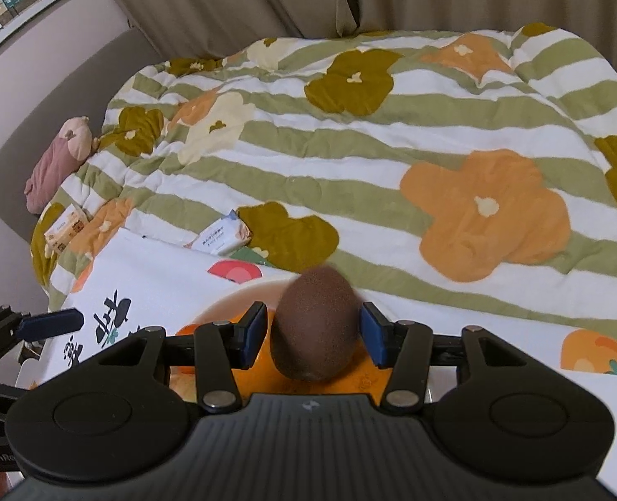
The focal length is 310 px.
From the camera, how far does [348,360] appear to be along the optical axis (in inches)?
5.08

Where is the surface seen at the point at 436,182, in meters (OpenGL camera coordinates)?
(0.207, 0.109, -0.466)

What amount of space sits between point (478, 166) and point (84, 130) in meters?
1.19

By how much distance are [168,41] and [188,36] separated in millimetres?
136

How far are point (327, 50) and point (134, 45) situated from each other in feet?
3.45

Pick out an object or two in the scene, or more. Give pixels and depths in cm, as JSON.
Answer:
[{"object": "brown kiwi", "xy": [314, 323], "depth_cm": 12.5}, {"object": "bowl", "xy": [226, 306], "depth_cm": 22.3}, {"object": "pink plush toy", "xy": [56, 162], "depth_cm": 79.7}]

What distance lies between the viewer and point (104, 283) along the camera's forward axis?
0.34 meters

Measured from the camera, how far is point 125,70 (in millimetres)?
1089

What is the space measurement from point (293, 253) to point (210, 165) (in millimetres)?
377

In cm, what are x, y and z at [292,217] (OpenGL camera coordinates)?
(-2.9, 5.8, -55.3)

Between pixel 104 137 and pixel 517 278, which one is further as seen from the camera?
pixel 104 137

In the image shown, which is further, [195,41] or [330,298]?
[195,41]

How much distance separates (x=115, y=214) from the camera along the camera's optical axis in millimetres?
789

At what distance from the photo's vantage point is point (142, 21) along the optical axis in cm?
107.7

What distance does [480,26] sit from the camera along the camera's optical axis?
0.70m

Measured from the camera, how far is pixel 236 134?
71.9 cm

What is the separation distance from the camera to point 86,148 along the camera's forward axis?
85.1 centimetres

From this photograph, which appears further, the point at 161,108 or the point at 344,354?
the point at 161,108
